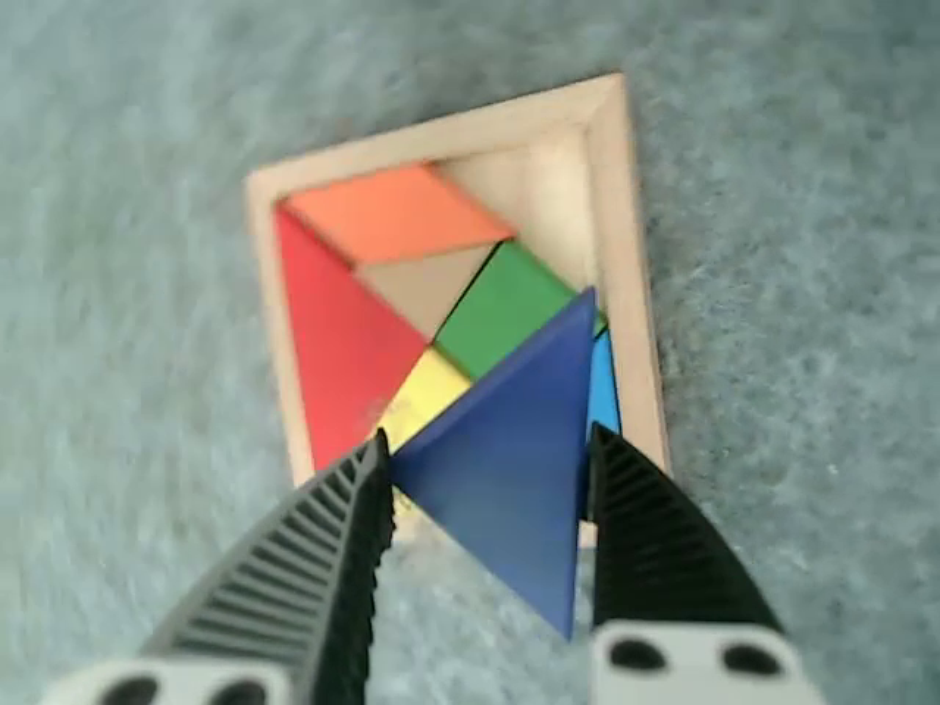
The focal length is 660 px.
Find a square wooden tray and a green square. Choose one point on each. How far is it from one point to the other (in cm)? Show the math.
Square wooden tray: at (642, 281), depth ≈ 16.8 cm
Green square: at (507, 307), depth ≈ 18.2 cm
Difference in the image plane ≈ 3.4 cm
Depth difference = 18.2 - 16.8 = 1.4 cm
Total distance = √(difference in the image plane² + depth difference²) = √(3.4² + 1.4²) = 3.7 cm
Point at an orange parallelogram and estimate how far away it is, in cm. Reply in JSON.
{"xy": [398, 213], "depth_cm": 18.9}
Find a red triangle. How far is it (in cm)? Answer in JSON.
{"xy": [340, 369], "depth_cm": 20.7}
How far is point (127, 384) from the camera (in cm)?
25.4
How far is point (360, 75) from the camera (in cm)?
19.7
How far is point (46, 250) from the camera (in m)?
0.260
